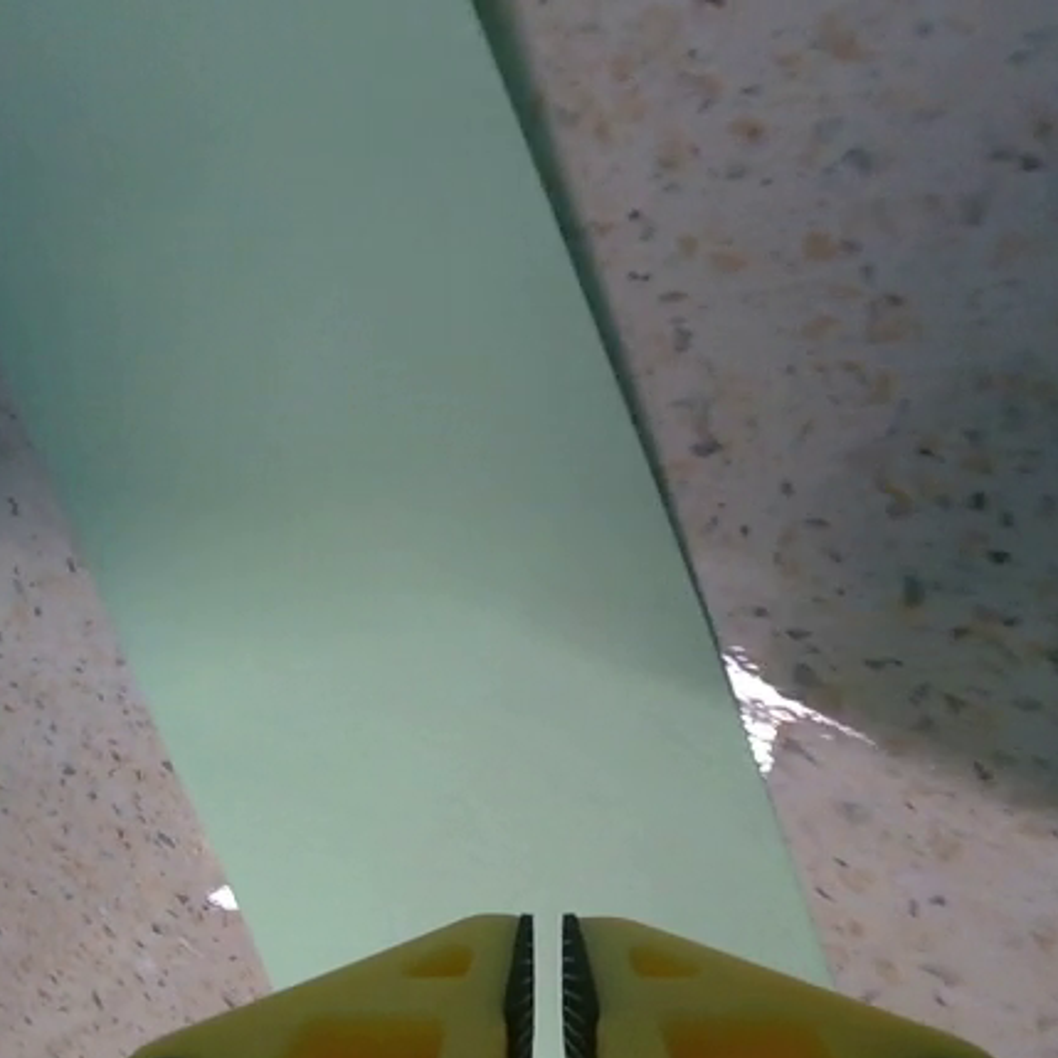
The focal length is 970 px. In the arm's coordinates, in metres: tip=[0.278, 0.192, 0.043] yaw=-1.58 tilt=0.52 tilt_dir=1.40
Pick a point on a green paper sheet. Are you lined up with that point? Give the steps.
Green paper sheet: pixel (252, 235)
Spot straight below the gripper: (687, 782)
Gap right in the picture ~ -0.065 m
Gap up in the picture ~ 0.065 m
Picture right, in the arm's axes = (cos(yaw), sin(yaw)) = (cos(-1.58), sin(-1.58)) = (-0.009, -1.000)
Picture up, in the arm's axes = (-sin(yaw), cos(yaw)) = (1.000, -0.009)
Move = gap right * picture right + gap up * picture up = -0.065 * (-0.009, -1.000) + 0.065 * (1.000, -0.009) = (0.066, 0.064) m
New position = tip + move = (0.278, 0.192) + (0.066, 0.064) = (0.344, 0.256) m
Distance to move = sqrt(0.066**2 + 0.064**2) = 0.092 m
Lined up (within 0.02 m)? 0.092 >= 0.02, so no
